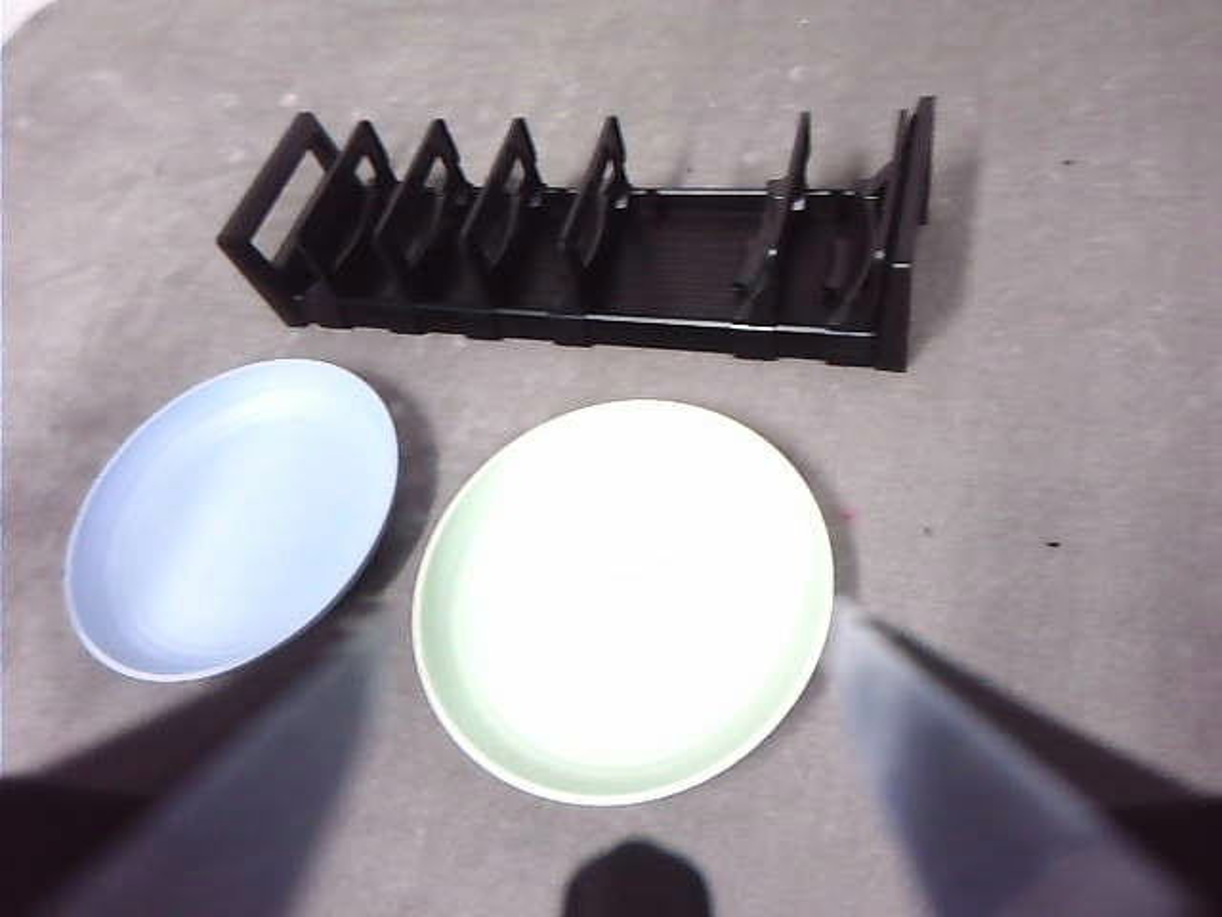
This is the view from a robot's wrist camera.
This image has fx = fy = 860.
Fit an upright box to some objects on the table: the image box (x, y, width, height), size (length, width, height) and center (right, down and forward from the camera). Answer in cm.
black dish rack: [218, 97, 716, 274], [39.9, 13.5, 7.4], [-2.6, -14.0, 51.0] cm

